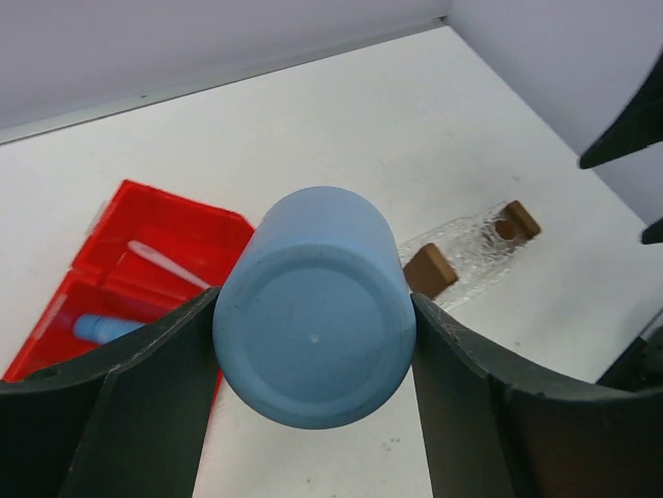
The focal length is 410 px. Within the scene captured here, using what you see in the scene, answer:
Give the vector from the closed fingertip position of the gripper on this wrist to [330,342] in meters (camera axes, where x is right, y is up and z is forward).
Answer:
(0.005, -0.008, -0.033)

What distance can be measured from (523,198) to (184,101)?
1.934 ft

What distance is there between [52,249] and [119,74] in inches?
11.07

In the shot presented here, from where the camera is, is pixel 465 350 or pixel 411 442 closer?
pixel 465 350

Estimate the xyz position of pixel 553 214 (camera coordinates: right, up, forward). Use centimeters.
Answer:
(39.4, 6.9, 71.1)

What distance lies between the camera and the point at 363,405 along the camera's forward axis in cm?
12.1

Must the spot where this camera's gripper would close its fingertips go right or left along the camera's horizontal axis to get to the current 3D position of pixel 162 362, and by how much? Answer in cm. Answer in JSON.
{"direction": "left", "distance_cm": 3.3}

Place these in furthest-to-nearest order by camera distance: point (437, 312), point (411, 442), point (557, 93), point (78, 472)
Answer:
1. point (557, 93)
2. point (411, 442)
3. point (437, 312)
4. point (78, 472)

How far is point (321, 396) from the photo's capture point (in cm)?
12.0

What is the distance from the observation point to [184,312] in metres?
0.116

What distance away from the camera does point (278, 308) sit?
0.115 meters

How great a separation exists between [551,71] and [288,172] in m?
0.590

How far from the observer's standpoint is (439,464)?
0.101 metres

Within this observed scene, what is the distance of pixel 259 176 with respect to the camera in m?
0.601

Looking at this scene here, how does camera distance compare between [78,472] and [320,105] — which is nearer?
[78,472]

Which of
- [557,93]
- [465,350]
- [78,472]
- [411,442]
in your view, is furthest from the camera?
[557,93]

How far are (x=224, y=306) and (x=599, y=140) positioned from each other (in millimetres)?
378

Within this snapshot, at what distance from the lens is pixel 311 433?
45.9 cm

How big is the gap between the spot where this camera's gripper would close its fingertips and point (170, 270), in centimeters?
36.6

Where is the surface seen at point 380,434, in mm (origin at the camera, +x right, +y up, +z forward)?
(60, -212, 477)

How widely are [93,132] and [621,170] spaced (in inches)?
36.11

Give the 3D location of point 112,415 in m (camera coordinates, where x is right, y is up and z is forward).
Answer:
(-0.038, -0.028, 0.071)

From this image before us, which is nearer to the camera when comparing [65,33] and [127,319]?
[127,319]

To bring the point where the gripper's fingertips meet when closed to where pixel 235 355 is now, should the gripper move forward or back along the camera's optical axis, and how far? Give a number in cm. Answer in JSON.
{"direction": "back", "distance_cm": 3.1}

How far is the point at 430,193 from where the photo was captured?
665 mm

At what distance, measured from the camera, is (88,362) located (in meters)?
0.081

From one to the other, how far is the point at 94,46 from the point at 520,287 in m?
0.695
